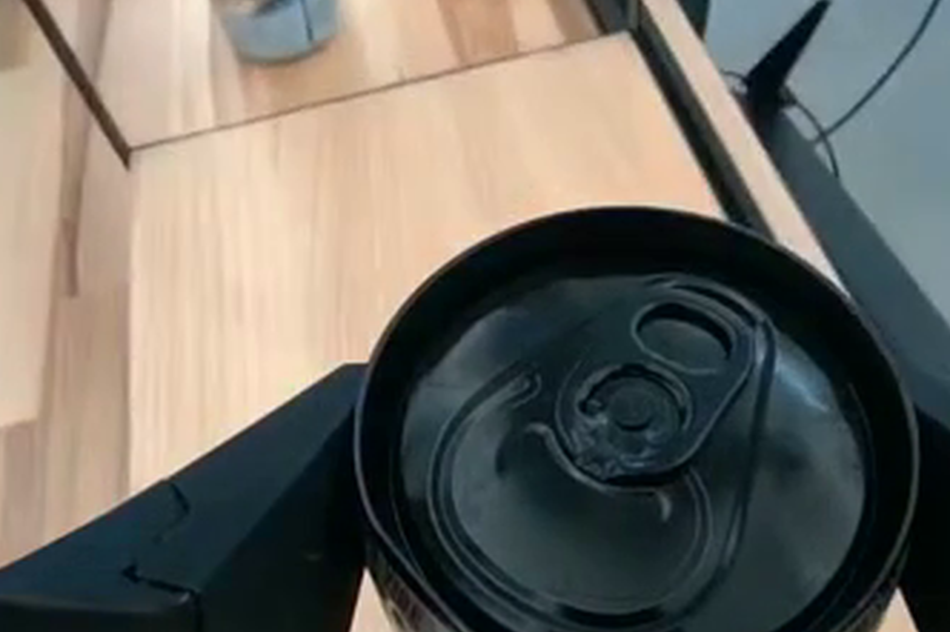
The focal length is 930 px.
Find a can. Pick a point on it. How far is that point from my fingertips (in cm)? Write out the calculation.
Where the fingertips would meet: at (633, 395), depth ≈ 10.9 cm
Can: at (639, 458), depth ≈ 8.9 cm
Ahead = object depth - fingertip depth = 8.9 - 10.9 = -2.0 cm
Right of the fingertips ≈ -0.1 cm
Down from the fingertips ≈ 0.3 cm
Straight-line distance = √(ahead² + right² + down²) = √((-2.0)² + (-0.1)² + 0.3²) = 2.0 cm
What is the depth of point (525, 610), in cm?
8.3
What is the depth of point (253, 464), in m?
0.077
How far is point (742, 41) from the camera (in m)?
1.679
